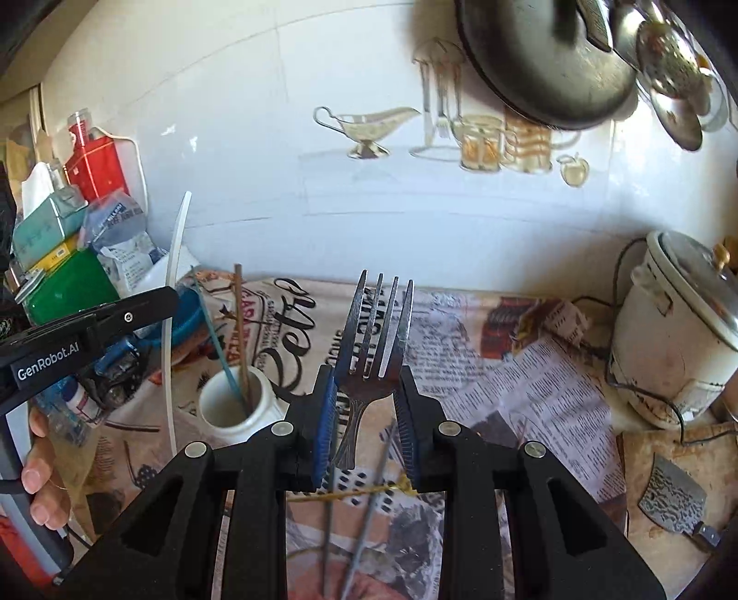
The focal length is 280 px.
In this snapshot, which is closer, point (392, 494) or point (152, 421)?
point (392, 494)

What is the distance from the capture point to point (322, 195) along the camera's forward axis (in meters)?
0.383

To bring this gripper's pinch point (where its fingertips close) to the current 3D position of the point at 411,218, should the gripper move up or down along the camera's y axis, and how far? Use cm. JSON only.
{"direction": "up", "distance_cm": 15.7}

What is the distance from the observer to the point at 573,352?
1.175 feet

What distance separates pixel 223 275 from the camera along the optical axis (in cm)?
49.1

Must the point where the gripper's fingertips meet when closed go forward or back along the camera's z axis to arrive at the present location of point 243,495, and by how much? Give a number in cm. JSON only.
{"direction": "back", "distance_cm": 8.0}

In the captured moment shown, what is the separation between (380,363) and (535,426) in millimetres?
295

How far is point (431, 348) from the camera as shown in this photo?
40.9cm

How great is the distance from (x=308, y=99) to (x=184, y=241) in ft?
1.245

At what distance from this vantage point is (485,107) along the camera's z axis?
253mm

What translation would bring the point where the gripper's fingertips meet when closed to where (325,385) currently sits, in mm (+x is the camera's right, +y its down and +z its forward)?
(-14, -6, -24)

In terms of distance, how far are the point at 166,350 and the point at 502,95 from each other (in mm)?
380

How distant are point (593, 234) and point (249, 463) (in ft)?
1.556

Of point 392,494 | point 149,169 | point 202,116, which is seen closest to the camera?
point 392,494

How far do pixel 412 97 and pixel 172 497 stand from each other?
383mm

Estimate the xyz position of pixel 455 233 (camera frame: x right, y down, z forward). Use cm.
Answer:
(13.4, -10.1, 37.7)

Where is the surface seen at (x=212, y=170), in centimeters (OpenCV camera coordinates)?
(-24.0, -21.8, 38.1)

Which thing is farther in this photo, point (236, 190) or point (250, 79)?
point (236, 190)

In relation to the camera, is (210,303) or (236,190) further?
(210,303)

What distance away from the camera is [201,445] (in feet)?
0.212

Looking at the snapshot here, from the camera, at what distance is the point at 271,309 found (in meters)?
0.511

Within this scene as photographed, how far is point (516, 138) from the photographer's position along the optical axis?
0.878 feet

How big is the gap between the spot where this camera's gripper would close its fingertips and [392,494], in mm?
215

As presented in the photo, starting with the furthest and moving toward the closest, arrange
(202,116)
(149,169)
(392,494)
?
(149,169)
(202,116)
(392,494)

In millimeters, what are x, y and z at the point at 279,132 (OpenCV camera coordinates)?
(-111, -236, 327)

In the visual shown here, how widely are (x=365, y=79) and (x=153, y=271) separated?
402 mm

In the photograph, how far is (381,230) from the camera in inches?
15.81
